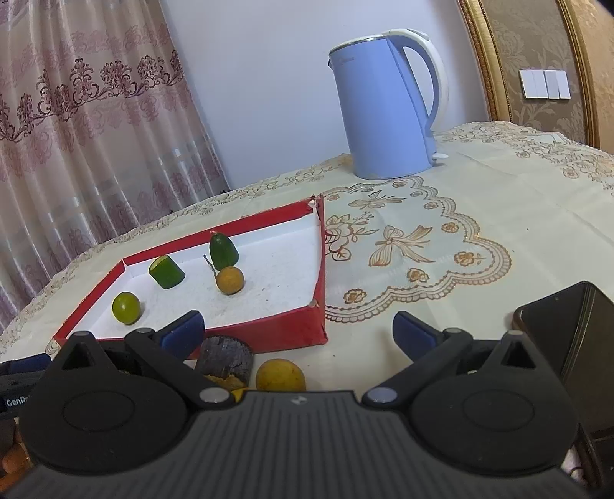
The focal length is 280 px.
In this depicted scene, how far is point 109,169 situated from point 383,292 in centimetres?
112.6

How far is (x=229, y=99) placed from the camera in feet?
3.914

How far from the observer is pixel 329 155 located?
116.8cm

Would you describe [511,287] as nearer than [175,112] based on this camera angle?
Yes

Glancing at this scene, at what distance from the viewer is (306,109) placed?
43.15 inches

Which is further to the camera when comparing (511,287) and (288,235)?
(288,235)

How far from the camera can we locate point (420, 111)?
380mm

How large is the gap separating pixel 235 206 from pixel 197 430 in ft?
1.722

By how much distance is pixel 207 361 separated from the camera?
15.6cm

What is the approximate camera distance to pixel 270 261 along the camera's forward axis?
30.3 centimetres

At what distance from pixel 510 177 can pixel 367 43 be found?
0.281 m

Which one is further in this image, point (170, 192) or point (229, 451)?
point (170, 192)

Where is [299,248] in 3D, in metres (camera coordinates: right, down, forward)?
(0.002, 0.006, 0.307)

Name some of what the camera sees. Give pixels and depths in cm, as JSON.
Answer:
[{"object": "red tray", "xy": [284, 331], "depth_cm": 17.5}, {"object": "embroidered tablecloth", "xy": [441, 245], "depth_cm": 23.3}, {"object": "small brown longan", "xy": [230, 280], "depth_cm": 26.2}, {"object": "small yellow fruit", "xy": [281, 376], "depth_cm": 14.1}, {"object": "blue kettle", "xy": [387, 108], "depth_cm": 38.3}]

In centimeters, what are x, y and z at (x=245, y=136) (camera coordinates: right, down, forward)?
(-24.9, -50.2, 127.2)

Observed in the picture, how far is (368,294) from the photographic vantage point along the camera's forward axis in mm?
213

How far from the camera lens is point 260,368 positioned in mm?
150

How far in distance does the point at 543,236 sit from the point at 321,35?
1.061 m
